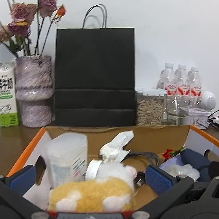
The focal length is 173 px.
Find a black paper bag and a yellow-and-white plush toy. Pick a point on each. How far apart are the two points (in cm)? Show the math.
Black paper bag: at (94, 75), depth ≈ 51.9 cm
Yellow-and-white plush toy: at (92, 194), depth ≈ 17.5 cm
Difference in the image plane ≈ 22.4 cm
Depth difference = 51.9 − 17.5 = 34.4 cm
Straight-line distance = √(difference in the image plane² + depth difference²) = √(22.4² + 34.4²) = 41.1 cm
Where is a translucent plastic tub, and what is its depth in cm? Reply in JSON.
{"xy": [68, 156], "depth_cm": 22.6}
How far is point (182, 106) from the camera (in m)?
0.545
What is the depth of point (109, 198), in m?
0.164
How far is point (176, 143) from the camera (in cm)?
36.0
